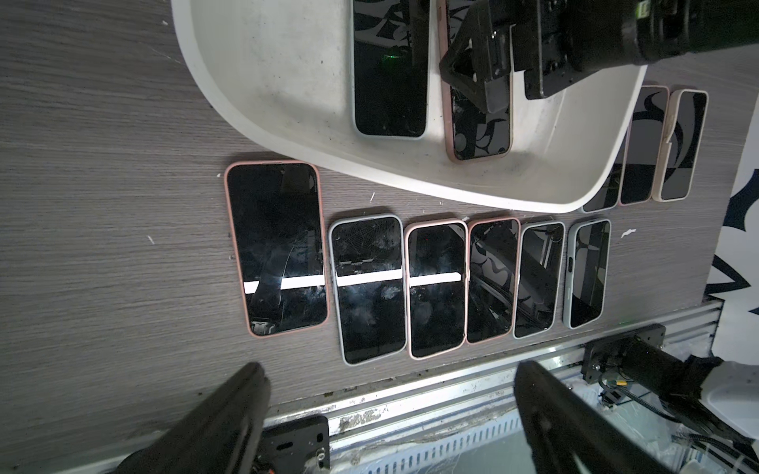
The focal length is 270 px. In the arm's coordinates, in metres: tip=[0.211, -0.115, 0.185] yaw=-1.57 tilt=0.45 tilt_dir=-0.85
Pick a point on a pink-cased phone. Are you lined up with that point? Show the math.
Pink-cased phone: at (265, 162)
Going straight down, the gripper lands at: (322, 254)
Error right in the picture ~ -0.045 m
Error up in the picture ~ 0.079 m
Picture right, in the arm's axes = (cos(yaw), sin(yaw)) = (cos(-1.57), sin(-1.57)) = (0.001, -1.000)
Picture up, in the arm's axes = (-sin(yaw), cos(yaw)) = (1.000, 0.001)
Move = error right * picture right + error up * picture up = -0.045 * (0.001, -1.000) + 0.079 * (1.000, 0.001) = (0.079, 0.045) m
Target = tip + move = (0.211, -0.115) + (0.079, 0.045) = (0.290, -0.070) m
Distance to move = sqrt(0.079**2 + 0.045**2) = 0.091 m
Lined up (within 0.02 m)? 0.091 >= 0.02, so no
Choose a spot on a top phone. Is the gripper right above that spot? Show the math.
Top phone: at (391, 23)
Going straight down, the gripper lands at: (322, 254)
Error right in the picture ~ 0.064 m
Error up in the picture ~ 0.190 m
Picture right, in the arm's axes = (cos(yaw), sin(yaw)) = (cos(-1.57), sin(-1.57)) = (0.001, -1.000)
Picture up, in the arm's axes = (-sin(yaw), cos(yaw)) = (1.000, 0.001)
Move = error right * picture right + error up * picture up = 0.064 * (0.001, -1.000) + 0.190 * (1.000, 0.001) = (0.190, -0.064) m
Target = tip + move = (0.211, -0.115) + (0.190, -0.064) = (0.401, -0.179) m
Distance to move = sqrt(0.190**2 + (-0.064)**2) = 0.200 m
Lined up (within 0.02 m)? 0.200 >= 0.02, so no
